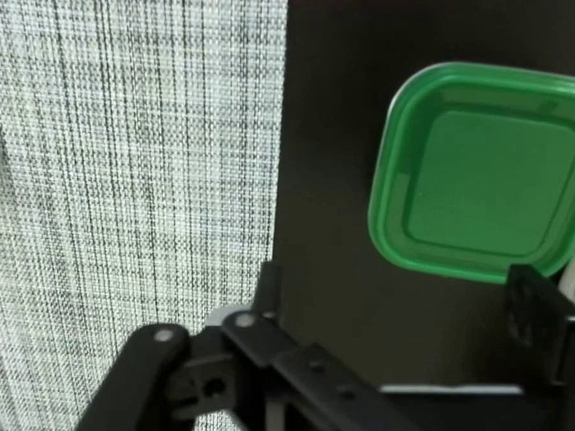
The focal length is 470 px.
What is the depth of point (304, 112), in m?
0.219
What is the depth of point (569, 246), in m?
0.209
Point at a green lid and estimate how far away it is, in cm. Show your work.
Pixel: (495, 179)
Edges: (478, 281), (512, 68)
Span in the image = √((512 - 478)² + (281 - 68)²) = 216 px
Real span ≈ 9.5 cm
Distance from the camera = focal length · real span / span in the image = 470 · 9.5 / 216 = 20.7 cm
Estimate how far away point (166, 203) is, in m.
0.245
